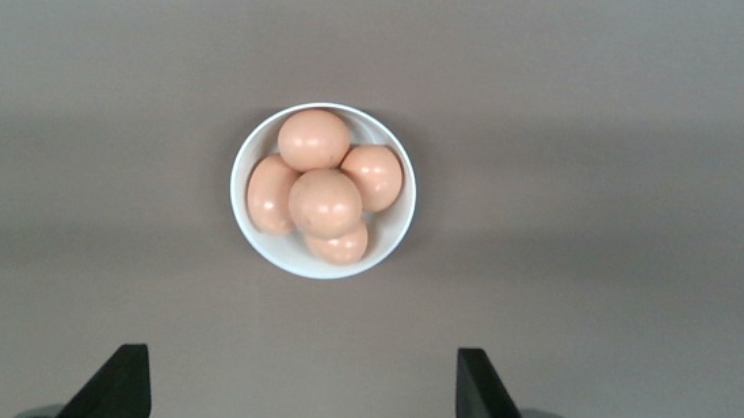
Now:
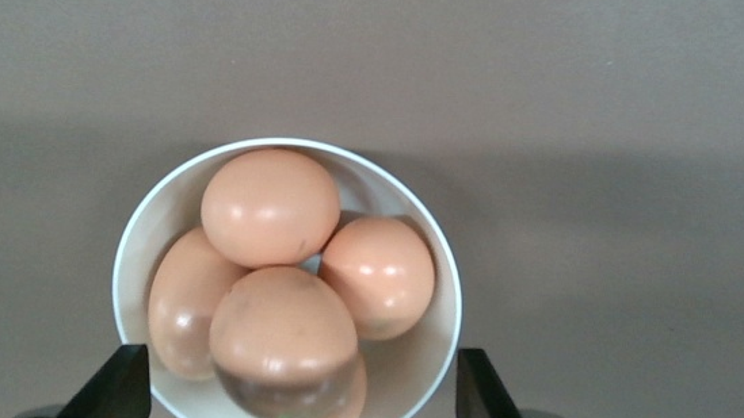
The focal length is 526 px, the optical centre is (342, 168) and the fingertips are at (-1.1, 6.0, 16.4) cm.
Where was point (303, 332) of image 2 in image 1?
[336, 192]
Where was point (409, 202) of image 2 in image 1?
[387, 135]
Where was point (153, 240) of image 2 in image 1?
[248, 163]
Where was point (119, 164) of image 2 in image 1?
[219, 123]
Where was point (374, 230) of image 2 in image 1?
[369, 150]
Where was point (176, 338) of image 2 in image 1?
[265, 214]
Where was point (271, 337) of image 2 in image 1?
[321, 196]
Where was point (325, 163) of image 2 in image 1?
[341, 116]
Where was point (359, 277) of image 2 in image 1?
[361, 174]
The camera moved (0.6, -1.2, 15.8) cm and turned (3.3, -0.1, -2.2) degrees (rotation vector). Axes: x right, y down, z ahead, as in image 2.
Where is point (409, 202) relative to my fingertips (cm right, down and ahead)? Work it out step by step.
Match in image 1: (387, 135)
Lens distortion: small
Corrected for the turn = (387, 135) rotated by (-3.3, 0.1, 2.2) degrees = (388, 167)
Parallax in y = 167 - 202 = -35 px
Pixels from centre = 167 - 168 = -1 px
Depth = (focal length * move down - pixels from centre * move ahead) / parallax = (526 * (-1.2) - (-1) * 15.8) / (-35) = (-631.2 - (-15.8)) / (-35) = -615.4 / (-35) = 17.6 cm
Right of the camera = (x - centre x) * depth / focal length = (409 - 342) * 17.6 / 526 = 2.2 cm
Down from the camera = (y - centre y) * depth / focal length = (202 - 168) * 17.6 / 526 = 1.1 cm
From the fingertips = (right, down, depth) - fingertips = (2.2, 1.1, 17.6) - (-1.1, 6.0, 16.4) = (3.3, -4.9, 1.2) cm
If I closed now, would that point be between the fingertips? no
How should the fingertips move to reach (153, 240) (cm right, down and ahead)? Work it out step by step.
Match in image 1: (248, 163)
Lens distortion: small
Corrected for the turn = (248, 163) rotated by (-3.3, 0.1, 2.2) degrees = (249, 190)
Parallax in x = 249 - 153 = 96 px
Pixels from centre = 249 - 342 = -93 px
Depth = (focal length * move right - pixels from centre * move ahead) / parallax = (526 * 0.6 - (-93) * 15.8) / 96 = (315.6 - (-1469.4)) / 96 = 1785 / 96 = 18.6 cm
Right of the camera = (x - centre x) * depth / focal length = (153 - 342) * 18.6 / 526 = -6.7 cm
Down from the camera = (y - centre y) * depth / focal length = (240 - 168) * 18.6 / 526 = 2.5 cm
From the fingertips = (right, down, depth) - fingertips = (-6.7, 2.5, 18.6) - (-1.1, 6.0, 16.4) = (-5.6, -3.5, 2.2) cm
If I closed now, would that point be between the fingertips? no
